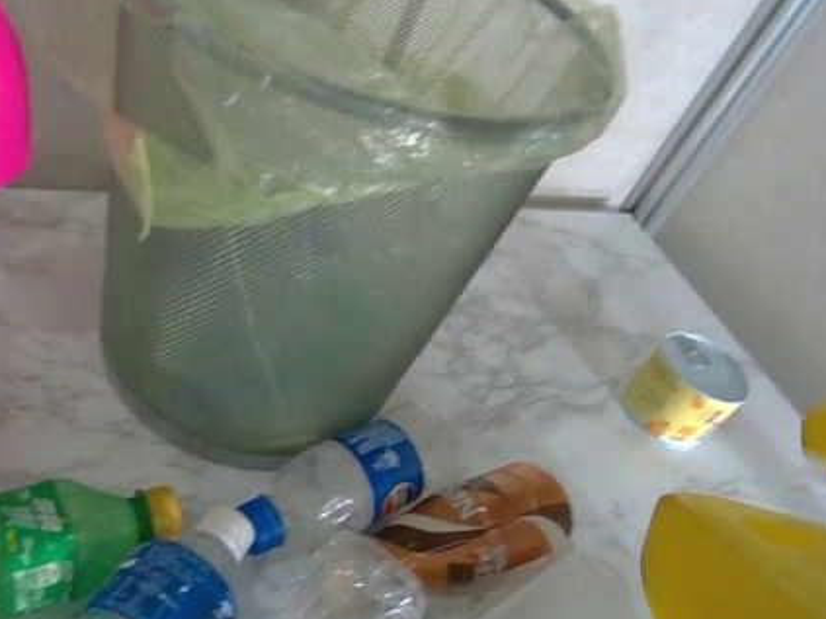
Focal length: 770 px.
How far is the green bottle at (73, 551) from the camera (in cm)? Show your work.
Real size ~ 6.1 cm
Edge pixels: (55, 480), (86, 599)
Size in the image = sqrt((86 - 55)**2 + (599 - 480)**2) = 123 px
Distance = focal length * real size / size in the image = 770 * 6.1 / 123 = 38.2 cm
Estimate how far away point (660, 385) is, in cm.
60.8
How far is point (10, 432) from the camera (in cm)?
46.4
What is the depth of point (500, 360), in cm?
63.9
